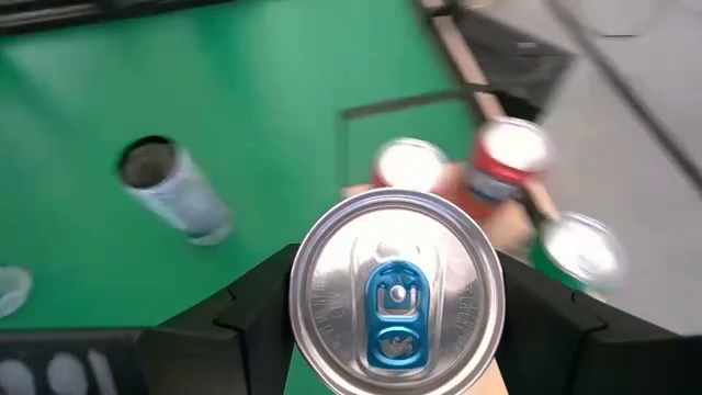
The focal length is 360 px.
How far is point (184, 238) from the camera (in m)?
0.439
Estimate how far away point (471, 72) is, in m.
0.552
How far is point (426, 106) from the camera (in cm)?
54.2
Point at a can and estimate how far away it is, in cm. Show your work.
Position in the image: (398, 285)
Edges: (290, 291), (504, 291)
Apparent span = 504 - 290 = 214 px
True span ≈ 4.9 cm
Distance = focal length · true span / apparent span = 360 · 4.9 / 214 = 8.2 cm
